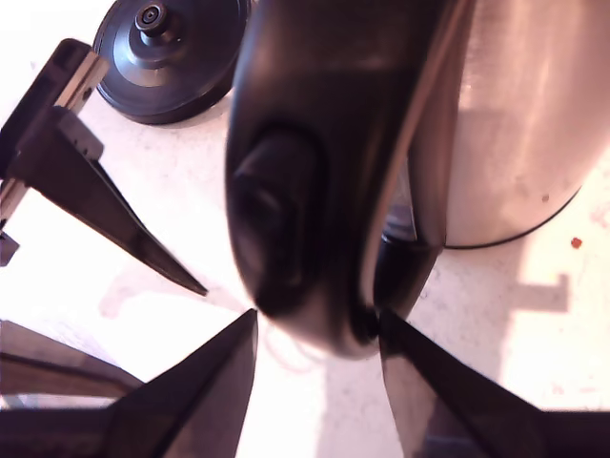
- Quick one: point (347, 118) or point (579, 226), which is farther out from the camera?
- Of point (579, 226) and point (347, 118), the more distant from the viewpoint is point (579, 226).
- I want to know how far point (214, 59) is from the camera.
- Looking through the camera, point (214, 59) is about 33.8 centimeters away.
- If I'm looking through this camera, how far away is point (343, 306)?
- The camera is separated from point (343, 306) by 9.4 centimeters.
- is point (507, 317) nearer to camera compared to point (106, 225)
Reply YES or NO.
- NO
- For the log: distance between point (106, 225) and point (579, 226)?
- Point (106, 225) and point (579, 226) are 24.8 centimeters apart.
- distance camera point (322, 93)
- From where the picture was taken, point (322, 93) is about 7.5 centimeters away.
